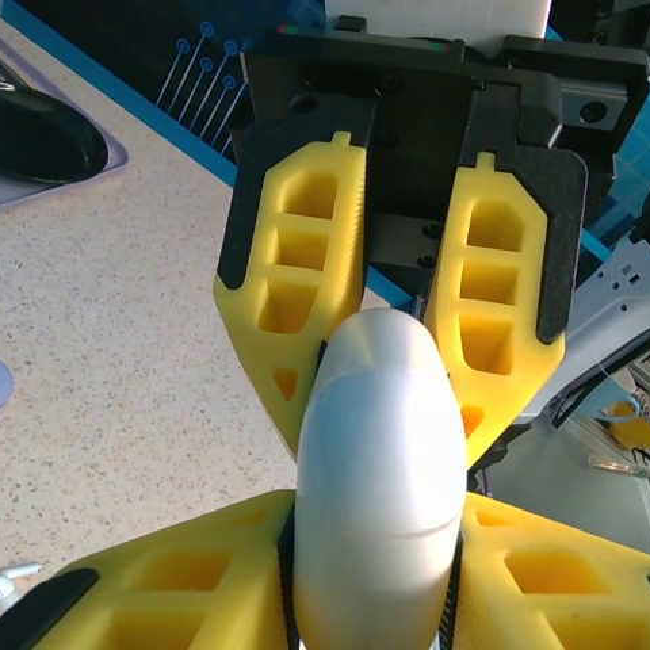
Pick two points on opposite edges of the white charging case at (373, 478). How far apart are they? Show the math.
Physical span ≈ 2.1 cm
Endpoints: (297, 478), (466, 478)
Apparent span = 466 - 297 = 169 px
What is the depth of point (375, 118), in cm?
11.6
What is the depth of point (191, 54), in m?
0.70
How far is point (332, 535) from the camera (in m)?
0.06
